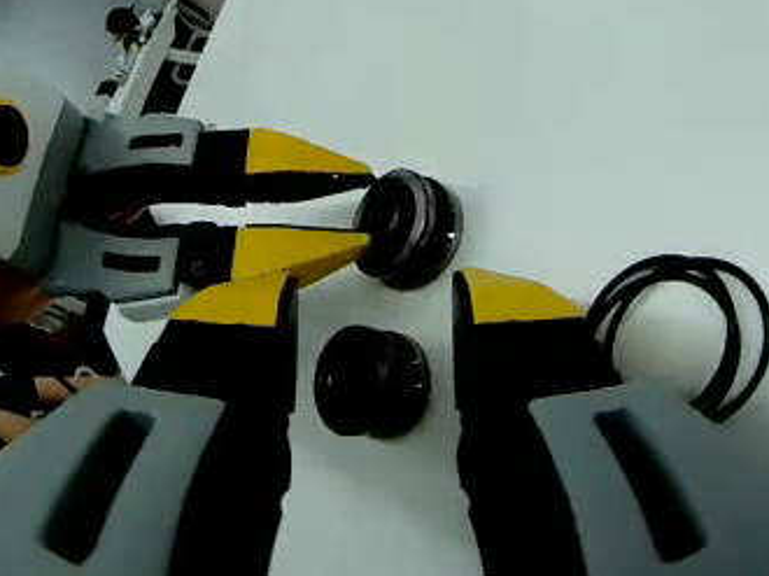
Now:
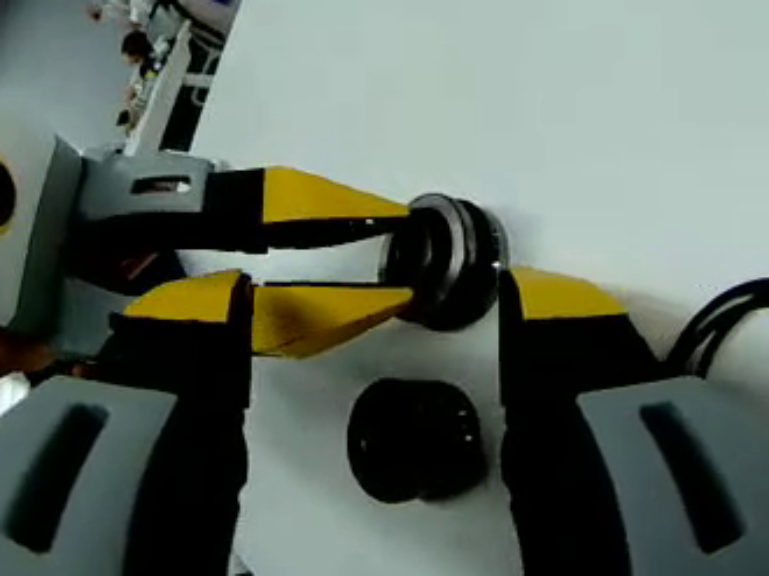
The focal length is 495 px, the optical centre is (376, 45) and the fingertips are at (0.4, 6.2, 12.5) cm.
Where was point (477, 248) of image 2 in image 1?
[436, 219]
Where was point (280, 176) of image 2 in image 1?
[263, 136]
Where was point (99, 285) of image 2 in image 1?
[94, 229]
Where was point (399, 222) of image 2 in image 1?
[366, 180]
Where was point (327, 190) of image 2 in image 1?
[304, 149]
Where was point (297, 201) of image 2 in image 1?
[276, 157]
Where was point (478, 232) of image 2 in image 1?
[439, 205]
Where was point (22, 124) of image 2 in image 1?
[35, 79]
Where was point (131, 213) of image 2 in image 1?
[129, 165]
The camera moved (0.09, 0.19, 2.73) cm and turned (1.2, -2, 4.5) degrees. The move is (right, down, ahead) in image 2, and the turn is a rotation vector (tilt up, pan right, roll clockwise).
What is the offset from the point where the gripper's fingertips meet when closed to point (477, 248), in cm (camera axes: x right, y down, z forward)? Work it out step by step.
In image 1: (436, 219)
Lens distortion: too large to triangulate
Depth ≈ 12.7 cm
Right of the camera ≈ 2.8 cm
Down from the camera ≈ 5.6 cm
Offset = (right, down, depth) - fingertips = (2.8, 5.6, 12.7) - (0.4, 6.2, 12.5) = (2.4, -0.6, 0.2) cm
Between the fingers? maybe
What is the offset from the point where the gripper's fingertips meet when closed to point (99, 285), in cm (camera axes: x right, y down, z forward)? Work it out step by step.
In image 1: (94, 229)
Lens distortion: too large to triangulate
Depth ≈ 13.7 cm
Right of the camera ≈ -9.6 cm
Down from the camera ≈ 8.3 cm
Offset = (right, down, depth) - fingertips = (-9.6, 8.3, 13.7) - (0.4, 6.2, 12.5) = (-10.0, 2.1, 1.2) cm
Between the fingers? no
